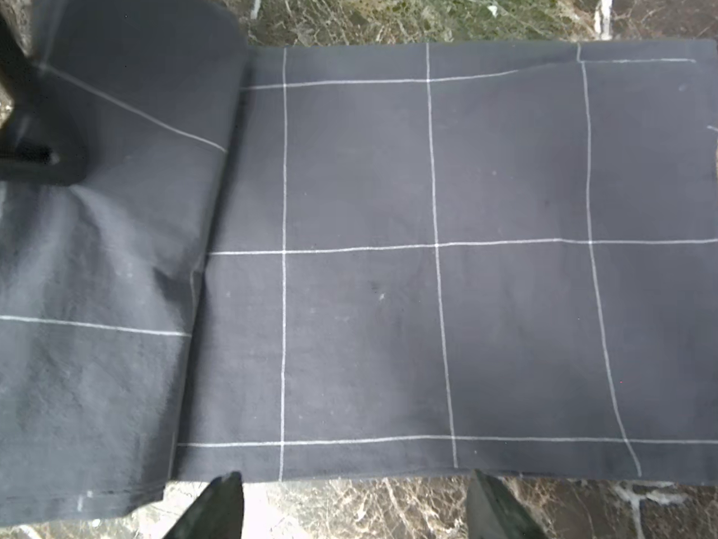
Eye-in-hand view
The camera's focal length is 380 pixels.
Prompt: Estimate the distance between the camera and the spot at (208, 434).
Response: That's 19.6 centimetres.

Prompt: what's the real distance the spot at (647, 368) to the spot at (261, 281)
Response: roughly 20.9 centimetres

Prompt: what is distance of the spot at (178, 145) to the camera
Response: Around 18.0 centimetres.

